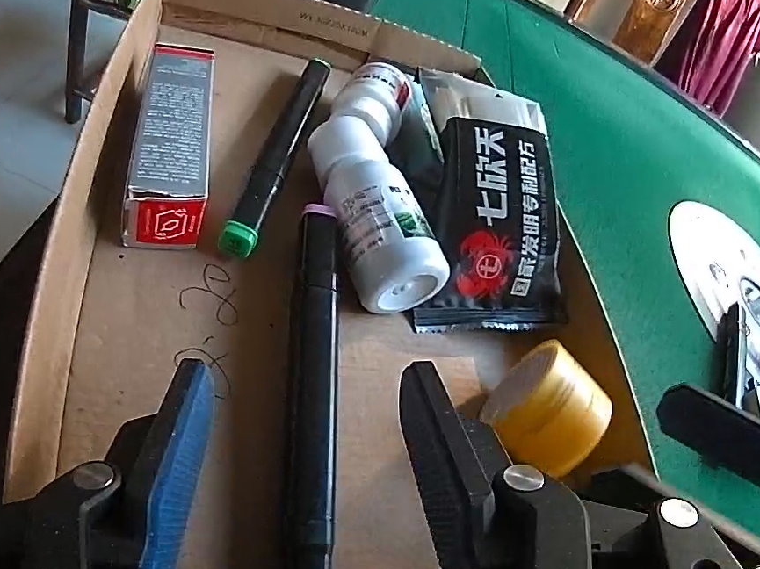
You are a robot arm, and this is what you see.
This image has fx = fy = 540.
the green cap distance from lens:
18 centimeters.
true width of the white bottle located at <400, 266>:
3 centimeters.
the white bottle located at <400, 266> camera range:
18 centimeters.
